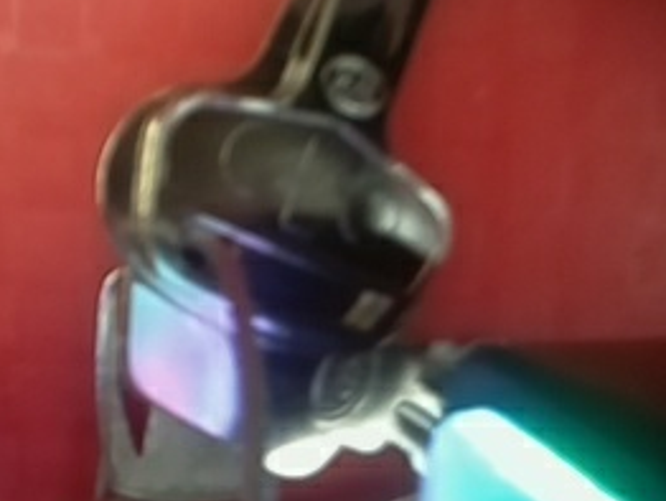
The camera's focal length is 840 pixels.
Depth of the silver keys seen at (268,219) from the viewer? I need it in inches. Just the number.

2.8

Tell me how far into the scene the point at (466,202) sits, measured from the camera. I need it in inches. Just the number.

3.5

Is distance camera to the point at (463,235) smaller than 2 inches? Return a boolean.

False

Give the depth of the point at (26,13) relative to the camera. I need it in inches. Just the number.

3.0

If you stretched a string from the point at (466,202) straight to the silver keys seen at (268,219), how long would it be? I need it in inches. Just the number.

1.0

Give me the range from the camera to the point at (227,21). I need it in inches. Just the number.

3.2

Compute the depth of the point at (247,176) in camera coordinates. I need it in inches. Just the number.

2.8

